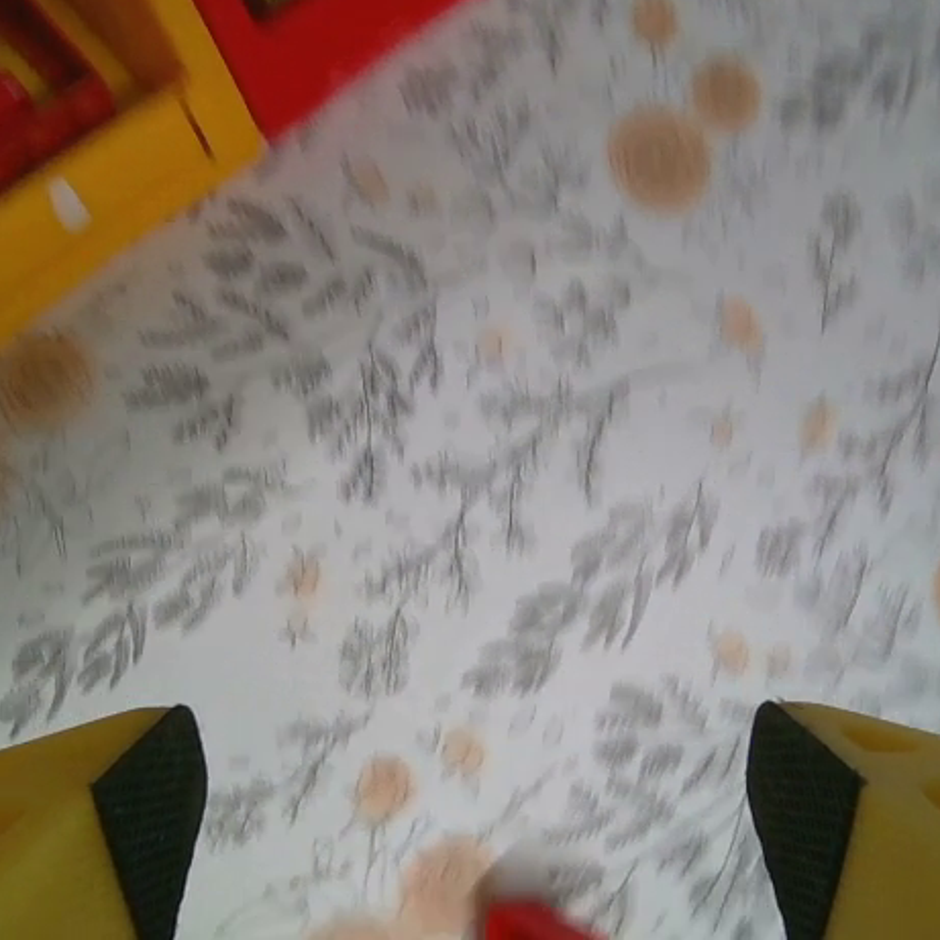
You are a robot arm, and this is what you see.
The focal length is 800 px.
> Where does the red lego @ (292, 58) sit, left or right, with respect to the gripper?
The red lego @ (292, 58)? left.
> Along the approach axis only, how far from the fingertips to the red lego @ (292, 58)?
17.7 cm from the fingertips.
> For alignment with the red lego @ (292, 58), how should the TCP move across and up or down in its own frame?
Move 4.9 cm left and 7.5 cm up.
